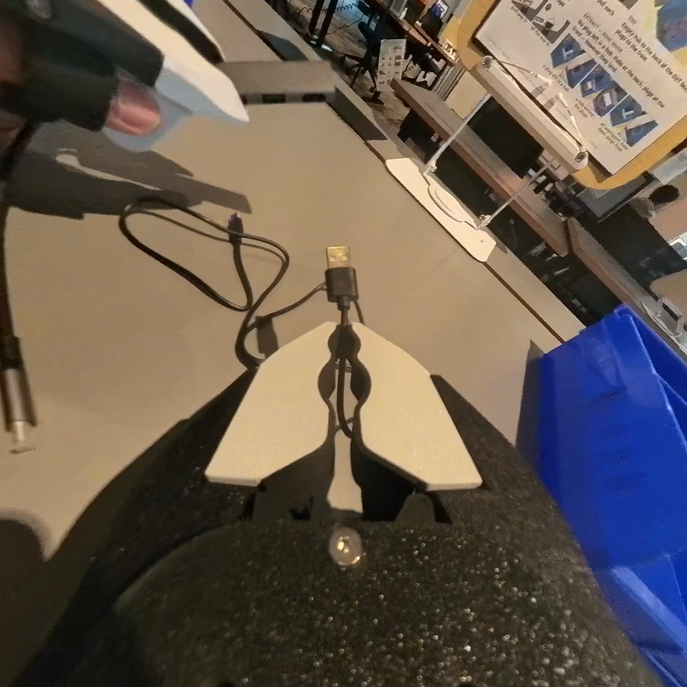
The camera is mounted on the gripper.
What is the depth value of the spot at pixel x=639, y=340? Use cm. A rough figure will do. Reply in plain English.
The scene depth at the spot at pixel x=639, y=340 is 27 cm.
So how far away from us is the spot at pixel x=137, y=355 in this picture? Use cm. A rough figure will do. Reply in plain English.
Along the camera's viewing axis, the spot at pixel x=137, y=355 is 14 cm out.
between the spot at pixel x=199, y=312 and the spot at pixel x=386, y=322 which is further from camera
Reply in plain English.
Seen from the camera, of the spot at pixel x=199, y=312 and the spot at pixel x=386, y=322 the further one is the spot at pixel x=386, y=322.
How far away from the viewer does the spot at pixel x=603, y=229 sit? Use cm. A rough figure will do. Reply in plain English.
The spot at pixel x=603, y=229 lies at roughly 188 cm from the camera.
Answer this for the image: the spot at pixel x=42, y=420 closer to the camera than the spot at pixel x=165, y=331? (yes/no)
Yes.
